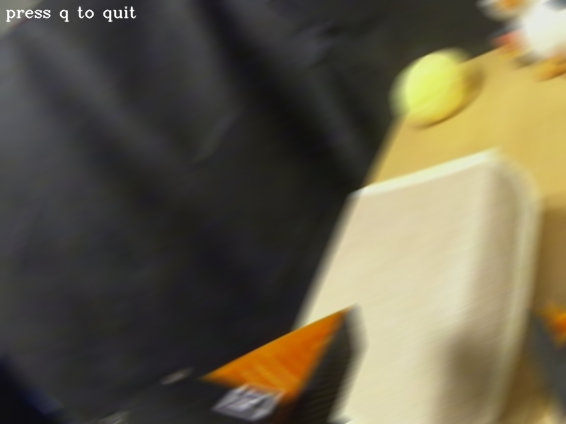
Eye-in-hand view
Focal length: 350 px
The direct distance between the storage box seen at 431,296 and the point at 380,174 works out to twenty-four inches.
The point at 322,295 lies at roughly fifteen inches from the camera.
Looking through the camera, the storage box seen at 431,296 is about nine inches away.
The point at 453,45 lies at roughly thirty-two inches from the camera.
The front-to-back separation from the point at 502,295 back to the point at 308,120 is thirty-nine inches.
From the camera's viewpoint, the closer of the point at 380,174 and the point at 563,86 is the point at 563,86.
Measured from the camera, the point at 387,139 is forty-eight inches away.
